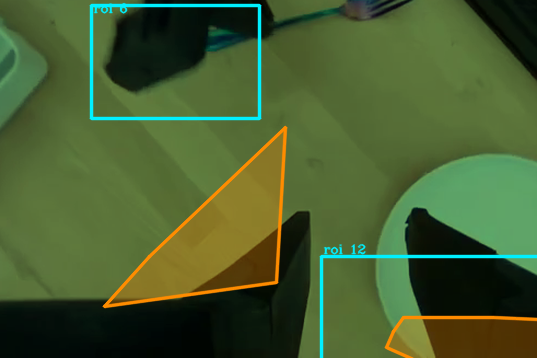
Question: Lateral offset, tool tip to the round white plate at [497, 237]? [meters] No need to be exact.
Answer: right 0.15

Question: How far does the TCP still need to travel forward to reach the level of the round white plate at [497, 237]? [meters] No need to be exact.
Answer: 0.18

